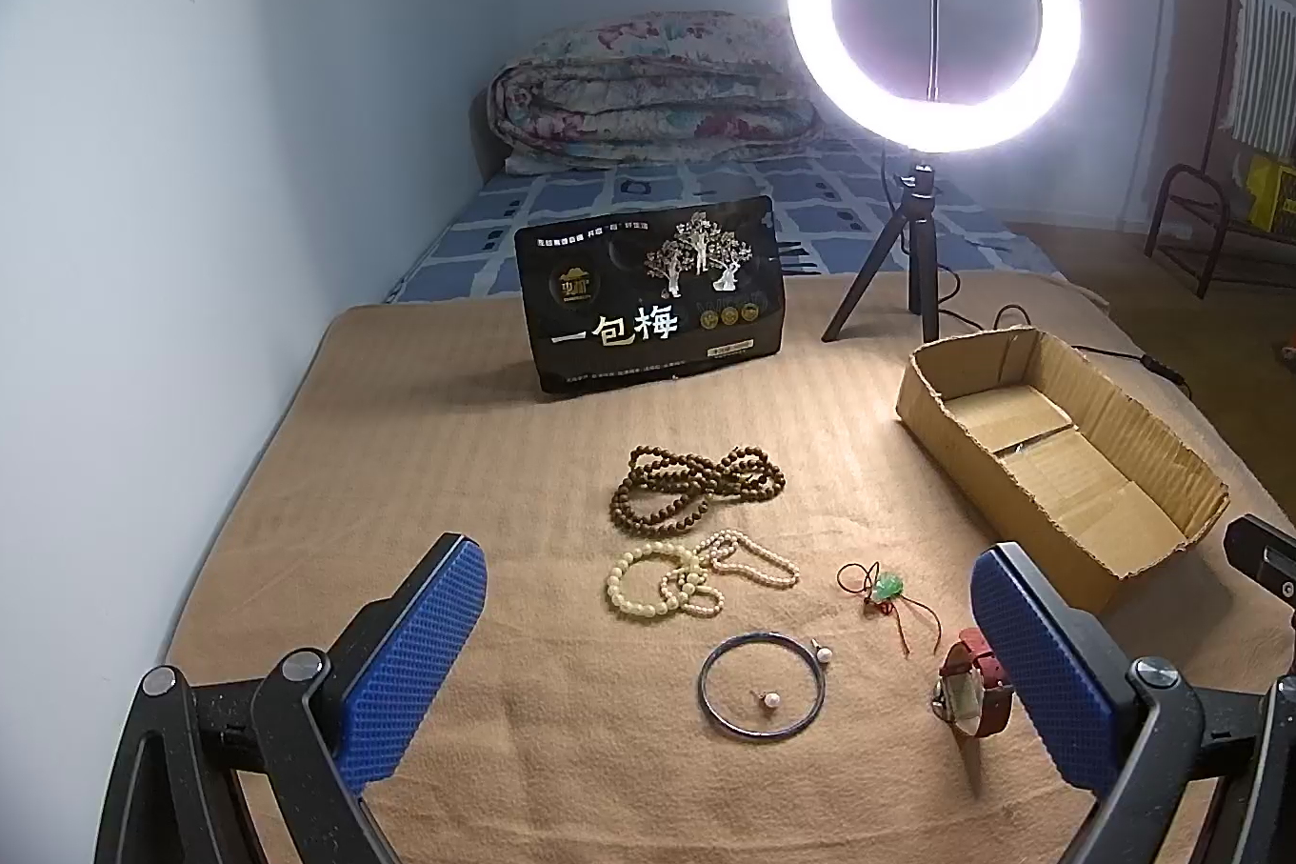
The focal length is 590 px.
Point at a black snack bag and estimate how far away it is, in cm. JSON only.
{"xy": [654, 292], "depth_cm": 51.2}
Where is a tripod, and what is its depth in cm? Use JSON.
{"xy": [919, 194], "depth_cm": 50.3}
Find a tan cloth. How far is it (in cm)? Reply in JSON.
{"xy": [565, 805], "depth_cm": 23.7}
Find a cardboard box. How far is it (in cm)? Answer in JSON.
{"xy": [1066, 465], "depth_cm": 43.0}
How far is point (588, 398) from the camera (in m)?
0.517
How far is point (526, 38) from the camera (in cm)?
132.0
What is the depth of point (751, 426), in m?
0.488
